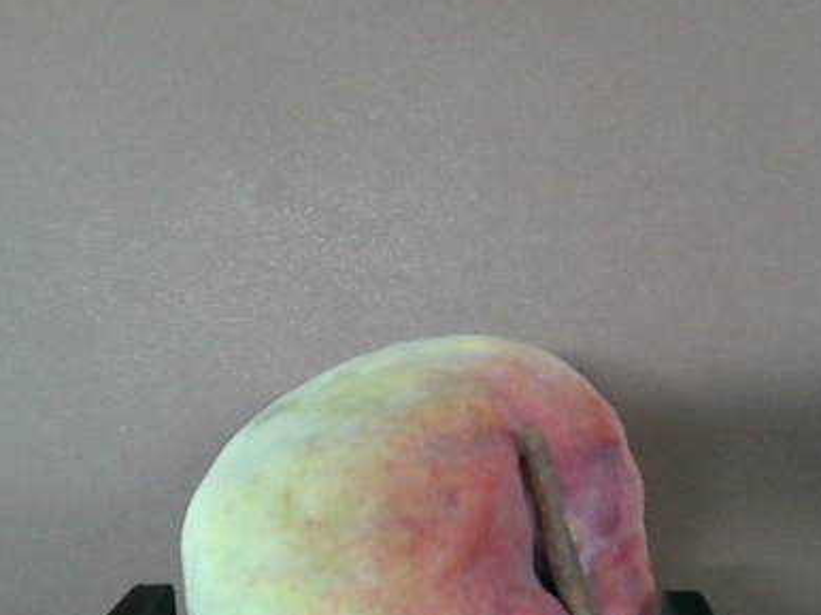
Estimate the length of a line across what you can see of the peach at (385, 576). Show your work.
Physical size ≈ 7.7 cm
Edge pixels: (183, 576), (651, 576)
Size in the image = 651 − 183 = 468 px
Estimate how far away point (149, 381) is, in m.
0.188
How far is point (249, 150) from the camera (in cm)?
18.7
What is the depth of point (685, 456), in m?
0.176
